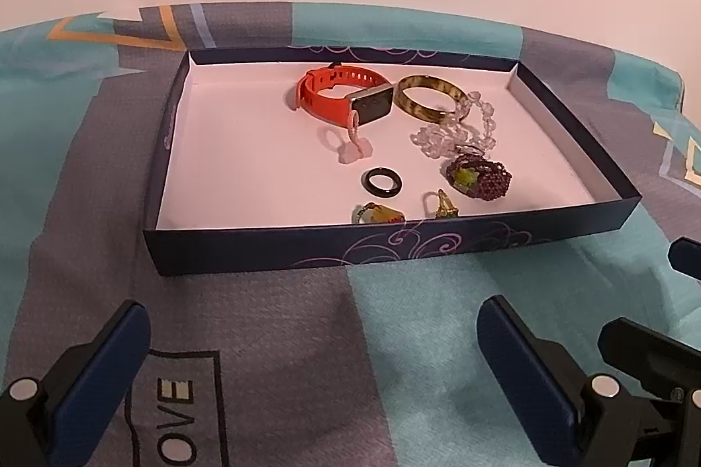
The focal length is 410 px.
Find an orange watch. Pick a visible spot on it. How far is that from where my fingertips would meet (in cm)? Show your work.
Where the fingertips would meet: at (311, 293), depth ≈ 13.1 cm
Orange watch: at (373, 101), depth ≈ 27.6 cm
Forward = object depth − fingertip depth = 27.6 − 13.1 = 14.5 cm
Right of the fingertips ≈ 4.3 cm
Down from the fingertips ≈ -9.4 cm
Total distance = √(forward² + right² + down²) = √(14.5² + 4.3² + (-9.4)²) = 17.8 cm
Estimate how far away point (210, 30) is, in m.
0.347
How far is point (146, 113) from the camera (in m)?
0.277
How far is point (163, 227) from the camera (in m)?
0.201
